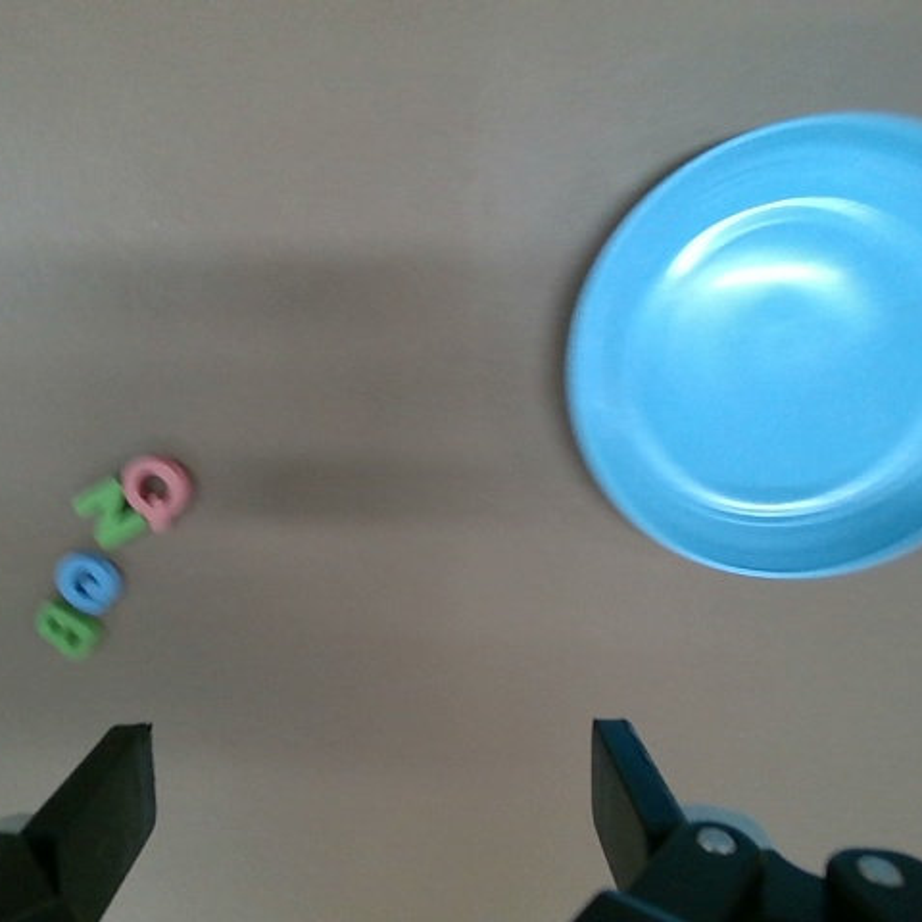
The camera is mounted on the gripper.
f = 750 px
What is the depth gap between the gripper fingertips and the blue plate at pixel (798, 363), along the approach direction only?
180 mm.

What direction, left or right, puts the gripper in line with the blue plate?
Right.

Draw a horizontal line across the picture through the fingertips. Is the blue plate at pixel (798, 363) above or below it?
Above.

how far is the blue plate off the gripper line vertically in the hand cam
Up: 85 mm.

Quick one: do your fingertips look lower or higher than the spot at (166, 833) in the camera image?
Higher.

